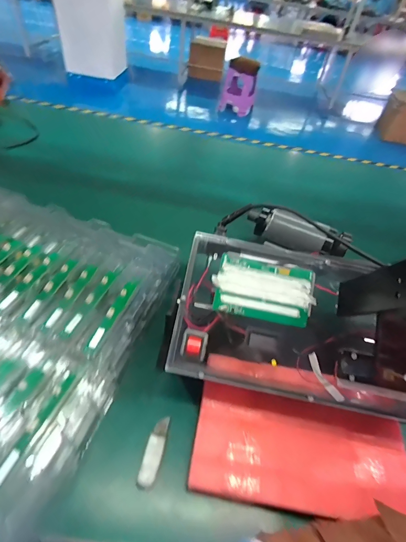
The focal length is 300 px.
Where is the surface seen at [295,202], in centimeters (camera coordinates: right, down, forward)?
(35.3, -26.1, 113.7)

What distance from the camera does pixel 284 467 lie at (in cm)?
41.1

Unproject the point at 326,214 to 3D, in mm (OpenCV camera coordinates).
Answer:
(450, -208, 1088)

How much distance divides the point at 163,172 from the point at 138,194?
0.13m

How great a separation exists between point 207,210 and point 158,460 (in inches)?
27.55

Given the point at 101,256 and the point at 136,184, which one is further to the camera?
the point at 136,184

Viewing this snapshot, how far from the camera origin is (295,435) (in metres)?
0.44

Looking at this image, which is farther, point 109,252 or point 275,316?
point 109,252

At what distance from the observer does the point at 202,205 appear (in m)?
0.95

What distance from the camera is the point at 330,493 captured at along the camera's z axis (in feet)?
1.29

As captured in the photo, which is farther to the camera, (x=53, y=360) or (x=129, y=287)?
(x=129, y=287)

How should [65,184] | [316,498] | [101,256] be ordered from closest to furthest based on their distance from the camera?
[316,498] < [101,256] < [65,184]

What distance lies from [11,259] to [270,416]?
50.7cm

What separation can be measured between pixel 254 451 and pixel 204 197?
0.72m

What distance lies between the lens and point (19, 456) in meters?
0.33

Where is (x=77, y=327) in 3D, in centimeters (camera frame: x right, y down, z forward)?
(-18.8, 8.5, 44.6)

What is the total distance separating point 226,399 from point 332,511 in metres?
0.18

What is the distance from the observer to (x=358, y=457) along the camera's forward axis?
42.7cm

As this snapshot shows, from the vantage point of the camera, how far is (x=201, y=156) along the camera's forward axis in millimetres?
1100

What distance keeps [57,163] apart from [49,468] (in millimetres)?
860

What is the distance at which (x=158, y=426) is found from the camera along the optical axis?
0.45 meters

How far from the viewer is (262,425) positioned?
44.1 centimetres

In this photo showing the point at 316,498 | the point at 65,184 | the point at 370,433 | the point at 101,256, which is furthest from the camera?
the point at 65,184
